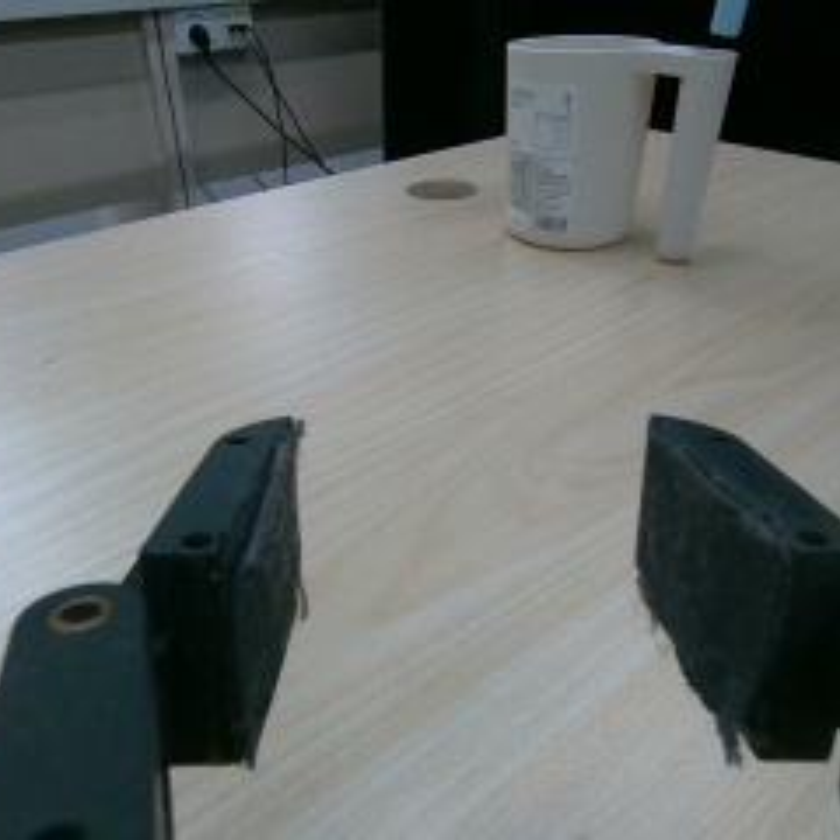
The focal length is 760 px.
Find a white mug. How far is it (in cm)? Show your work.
Location: (579, 78)
Edge pixels: (509, 131), (710, 156)
Span in pixels = sqrt((710 - 509)^2 + (156 - 131)^2) = 203 px
Physical span: about 9.8 cm
Distance = focal length * physical span / span in pixels = 760 * 9.8 / 203 = 36.7 cm
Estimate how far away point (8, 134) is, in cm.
132.9
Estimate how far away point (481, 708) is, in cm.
17.0
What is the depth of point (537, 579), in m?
0.203
